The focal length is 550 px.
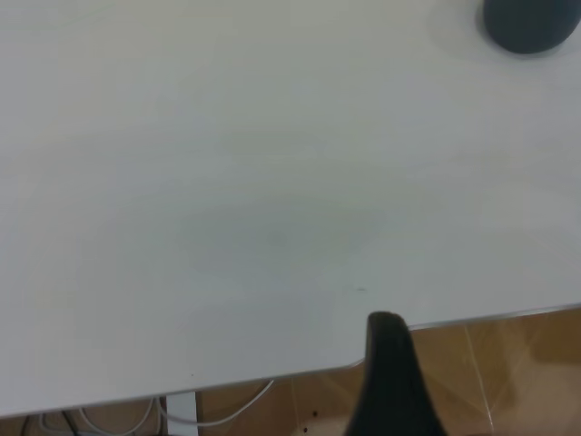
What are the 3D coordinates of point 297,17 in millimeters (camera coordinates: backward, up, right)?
(-593, 220, 0)

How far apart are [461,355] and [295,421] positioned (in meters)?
0.482

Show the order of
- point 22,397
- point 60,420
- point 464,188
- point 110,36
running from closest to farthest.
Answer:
point 22,397, point 464,188, point 110,36, point 60,420

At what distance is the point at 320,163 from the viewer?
0.532 m

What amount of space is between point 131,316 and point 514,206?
0.356 meters

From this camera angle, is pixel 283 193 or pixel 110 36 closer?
pixel 283 193

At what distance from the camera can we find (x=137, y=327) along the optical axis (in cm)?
47.4

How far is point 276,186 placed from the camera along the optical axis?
522mm

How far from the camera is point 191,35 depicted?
1.918ft

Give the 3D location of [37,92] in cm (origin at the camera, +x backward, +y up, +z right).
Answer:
(-55.9, 13.2, -25.8)

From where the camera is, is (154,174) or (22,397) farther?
(154,174)

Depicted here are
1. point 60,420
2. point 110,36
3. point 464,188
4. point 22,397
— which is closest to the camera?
point 22,397

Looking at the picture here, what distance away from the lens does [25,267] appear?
493 mm

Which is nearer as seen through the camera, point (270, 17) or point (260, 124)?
point (260, 124)

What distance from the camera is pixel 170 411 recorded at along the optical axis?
1.445 m

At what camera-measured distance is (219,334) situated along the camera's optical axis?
47.2 cm

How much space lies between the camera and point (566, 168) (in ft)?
1.737

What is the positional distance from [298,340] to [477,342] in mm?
1193

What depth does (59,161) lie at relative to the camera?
0.532 metres

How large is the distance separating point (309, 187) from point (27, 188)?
0.857 feet

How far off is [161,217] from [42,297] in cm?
12.1

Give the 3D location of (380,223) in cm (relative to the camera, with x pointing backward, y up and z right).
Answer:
(-50.9, 0.1, 7.7)

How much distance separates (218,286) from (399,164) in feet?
0.674
